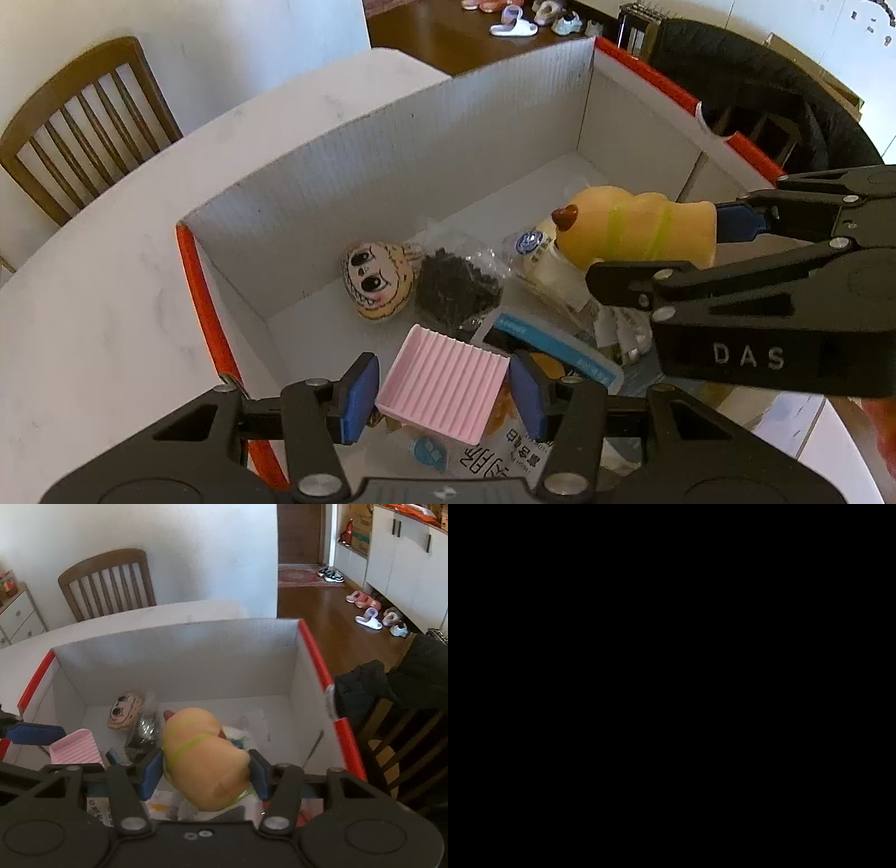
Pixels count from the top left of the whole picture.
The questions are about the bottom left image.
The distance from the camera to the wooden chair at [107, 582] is 994 millimeters.
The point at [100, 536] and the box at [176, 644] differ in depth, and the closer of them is the box at [176, 644].
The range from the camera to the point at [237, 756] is 115 millimeters.
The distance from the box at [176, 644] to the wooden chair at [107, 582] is 1019 millimeters.
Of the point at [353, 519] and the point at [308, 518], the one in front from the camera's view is the point at [353, 519].
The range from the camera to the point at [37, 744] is 151 millimeters.
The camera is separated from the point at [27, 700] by 181 millimeters.
